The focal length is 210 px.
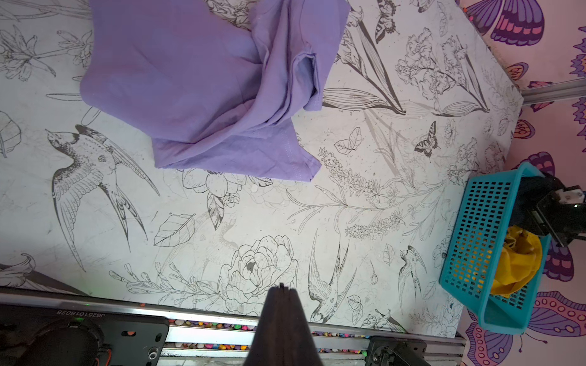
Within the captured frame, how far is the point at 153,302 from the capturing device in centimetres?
27.4

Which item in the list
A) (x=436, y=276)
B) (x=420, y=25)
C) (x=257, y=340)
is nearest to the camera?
(x=257, y=340)

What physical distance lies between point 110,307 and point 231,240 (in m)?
0.159

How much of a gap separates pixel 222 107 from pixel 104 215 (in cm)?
18.5

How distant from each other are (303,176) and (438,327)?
22.47 inches

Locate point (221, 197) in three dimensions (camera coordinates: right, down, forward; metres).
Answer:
(-0.103, 0.020, 0.301)

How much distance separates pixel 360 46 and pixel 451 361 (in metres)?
0.802

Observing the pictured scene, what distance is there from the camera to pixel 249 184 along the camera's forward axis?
31.7 centimetres

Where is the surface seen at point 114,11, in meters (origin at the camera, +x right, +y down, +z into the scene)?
(-0.190, -0.172, 0.214)

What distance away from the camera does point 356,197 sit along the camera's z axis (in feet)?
1.351

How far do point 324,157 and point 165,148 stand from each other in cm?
24.2

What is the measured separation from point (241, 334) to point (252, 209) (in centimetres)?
18.7

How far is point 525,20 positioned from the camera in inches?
19.77

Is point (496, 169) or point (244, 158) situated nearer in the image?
point (244, 158)

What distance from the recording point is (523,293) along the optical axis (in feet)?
1.799

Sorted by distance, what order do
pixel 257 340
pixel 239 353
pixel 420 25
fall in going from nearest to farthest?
pixel 257 340 → pixel 239 353 → pixel 420 25

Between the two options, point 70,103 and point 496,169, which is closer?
point 70,103

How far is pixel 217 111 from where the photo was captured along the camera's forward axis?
0.254m

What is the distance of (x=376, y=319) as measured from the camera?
18.55 inches

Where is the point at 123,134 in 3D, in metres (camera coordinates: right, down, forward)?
(-0.203, -0.054, 0.244)

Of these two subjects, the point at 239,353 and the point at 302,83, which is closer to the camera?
the point at 302,83

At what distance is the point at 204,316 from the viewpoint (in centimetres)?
30.5

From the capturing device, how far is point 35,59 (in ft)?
0.671
